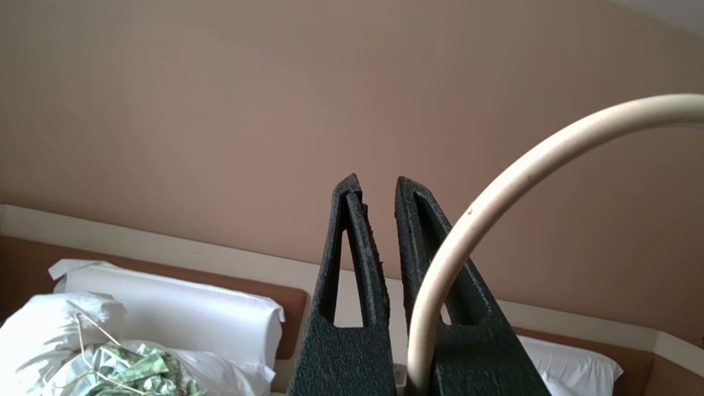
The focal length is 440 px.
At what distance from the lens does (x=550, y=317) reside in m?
1.983

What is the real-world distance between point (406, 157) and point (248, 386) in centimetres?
97.7

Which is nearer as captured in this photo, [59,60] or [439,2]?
[59,60]

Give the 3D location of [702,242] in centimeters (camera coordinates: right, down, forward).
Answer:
(166.5, 21.3, 206.8)

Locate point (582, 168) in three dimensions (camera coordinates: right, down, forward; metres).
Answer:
(0.989, -0.129, 1.889)

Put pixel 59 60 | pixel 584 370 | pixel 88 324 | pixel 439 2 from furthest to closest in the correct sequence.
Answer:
pixel 584 370
pixel 439 2
pixel 59 60
pixel 88 324

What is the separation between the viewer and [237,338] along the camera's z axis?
148.2 centimetres

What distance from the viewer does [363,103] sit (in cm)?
164.0

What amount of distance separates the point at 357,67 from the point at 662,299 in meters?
1.818

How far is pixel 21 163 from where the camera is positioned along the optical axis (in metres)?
1.469

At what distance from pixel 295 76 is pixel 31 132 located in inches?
35.54

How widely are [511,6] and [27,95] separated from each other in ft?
5.690

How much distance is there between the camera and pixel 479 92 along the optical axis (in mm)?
1714

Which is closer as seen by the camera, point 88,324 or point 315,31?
point 88,324

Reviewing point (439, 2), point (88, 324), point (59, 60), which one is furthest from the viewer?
point (439, 2)

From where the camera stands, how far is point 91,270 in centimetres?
141.6

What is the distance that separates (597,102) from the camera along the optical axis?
5.918 ft

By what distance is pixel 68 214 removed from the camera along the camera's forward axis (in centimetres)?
150.3

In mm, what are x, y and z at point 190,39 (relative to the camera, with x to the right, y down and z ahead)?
(-546, -536, 1497)

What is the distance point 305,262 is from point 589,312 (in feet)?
4.421

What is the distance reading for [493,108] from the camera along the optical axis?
173.4cm

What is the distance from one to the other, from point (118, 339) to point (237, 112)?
824 millimetres
